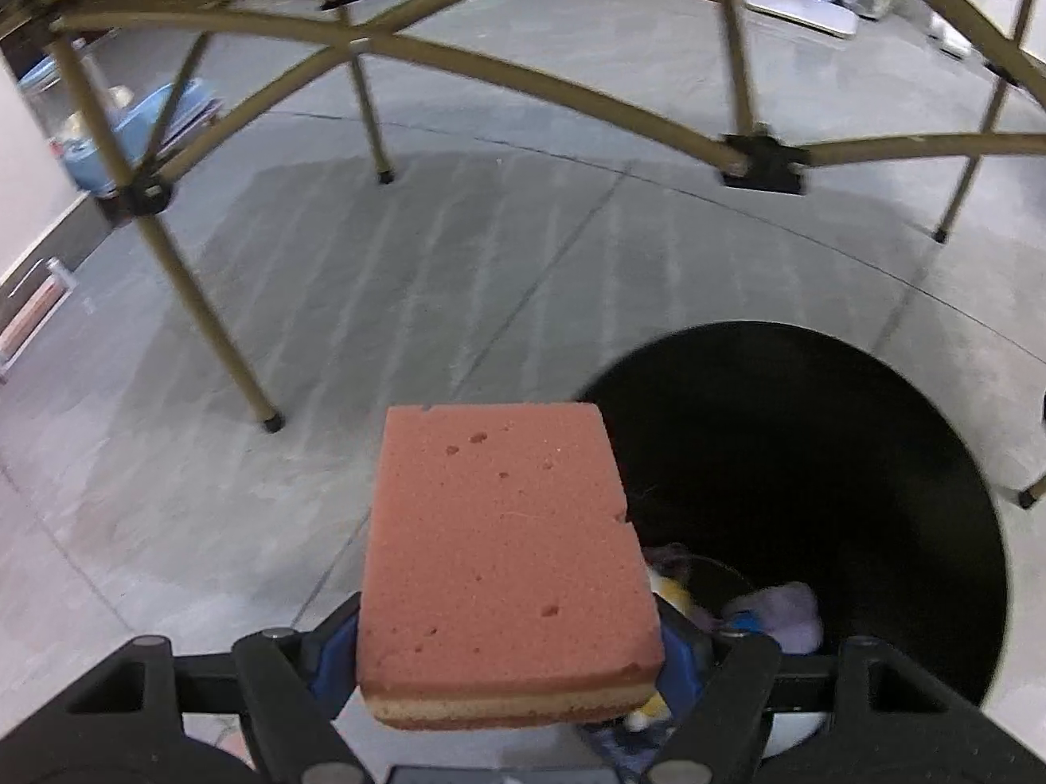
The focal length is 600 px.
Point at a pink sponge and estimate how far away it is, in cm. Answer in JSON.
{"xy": [505, 587], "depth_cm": 13.1}
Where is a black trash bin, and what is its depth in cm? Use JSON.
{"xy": [775, 450], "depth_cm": 33.0}
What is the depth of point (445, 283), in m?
0.67
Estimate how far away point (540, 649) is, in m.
0.12
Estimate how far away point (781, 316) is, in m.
0.61
